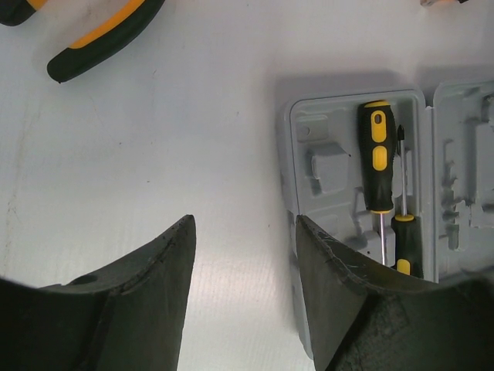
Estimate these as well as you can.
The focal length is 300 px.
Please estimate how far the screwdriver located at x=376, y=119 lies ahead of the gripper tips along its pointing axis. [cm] 9.5 centimetres
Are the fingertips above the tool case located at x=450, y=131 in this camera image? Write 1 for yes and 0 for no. 0
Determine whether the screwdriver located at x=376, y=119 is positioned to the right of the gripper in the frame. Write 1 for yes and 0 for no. 1
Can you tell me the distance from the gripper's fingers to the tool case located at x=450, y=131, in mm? 226 millimetres
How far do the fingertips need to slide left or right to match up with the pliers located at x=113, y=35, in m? left 0.072 metres
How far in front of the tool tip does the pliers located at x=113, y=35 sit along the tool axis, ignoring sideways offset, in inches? 3.5 inches
